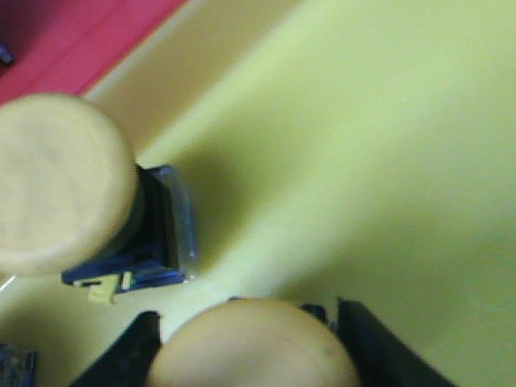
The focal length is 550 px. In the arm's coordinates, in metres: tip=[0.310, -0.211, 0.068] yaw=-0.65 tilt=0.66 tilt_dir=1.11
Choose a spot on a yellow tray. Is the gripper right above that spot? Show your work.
Yellow tray: at (374, 118)
Spot straight below the gripper: (258, 350)
Gap right in the image ≈ 0.033 m
Gap up in the image ≈ 0.074 m
Image right, in the arm's axes = (cos(yaw), sin(yaw)) = (cos(-0.65), sin(-0.65)) = (0.796, -0.605)
Image up, in the arm's axes = (-sin(yaw), cos(yaw)) = (0.605, 0.796)
Move = gap right · image right + gap up · image up = 0.033 · (0.796, -0.605) + 0.074 · (0.605, 0.796) = (0.071, 0.039) m
Target = tip + move = (0.310, -0.211) + (0.071, 0.039) = (0.381, -0.172) m
Length of the move = √(0.071² + 0.039²) = 0.081 m
Lined up (within 0.02 m)? 0.081 ≥ 0.02, so no
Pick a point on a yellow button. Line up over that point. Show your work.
Yellow button: at (41, 191)
Spot straight below the gripper: (258, 350)
Gap right in the image ≈ -0.038 m
Gap up in the image ≈ 0.030 m
Image right, in the arm's axes = (cos(yaw), sin(yaw)) = (cos(-0.65), sin(-0.65)) = (0.796, -0.605)
Image up, in the arm's axes = (-sin(yaw), cos(yaw)) = (0.605, 0.796)
Move = gap right · image right + gap up · image up = -0.038 · (0.796, -0.605) + 0.030 · (0.605, 0.796) = (-0.012, 0.047) m
Target = tip + move = (0.310, -0.211) + (-0.012, 0.047) = (0.298, -0.164) m
Length of the move = √((-0.012)² + 0.047²) = 0.049 m
Lined up before the move (within 0.02 m)? 0.049 ≥ 0.02, so no
